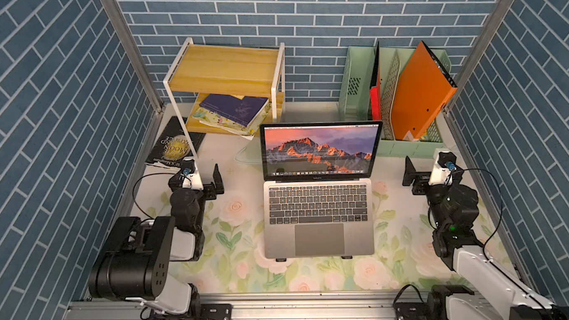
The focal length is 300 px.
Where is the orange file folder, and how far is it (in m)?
(425, 84), 0.851 m
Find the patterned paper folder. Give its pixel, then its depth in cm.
(394, 69), 106.0 cm
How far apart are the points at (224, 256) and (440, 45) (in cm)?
98.6
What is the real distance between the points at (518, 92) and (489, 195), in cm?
36.0
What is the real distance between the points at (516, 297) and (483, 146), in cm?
70.3
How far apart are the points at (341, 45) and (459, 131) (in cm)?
60.0
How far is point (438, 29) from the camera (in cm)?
101.9
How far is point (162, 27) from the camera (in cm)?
100.8
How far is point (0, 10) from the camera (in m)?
0.583
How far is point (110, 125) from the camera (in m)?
0.942
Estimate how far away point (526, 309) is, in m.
0.441
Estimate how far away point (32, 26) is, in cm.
65.7
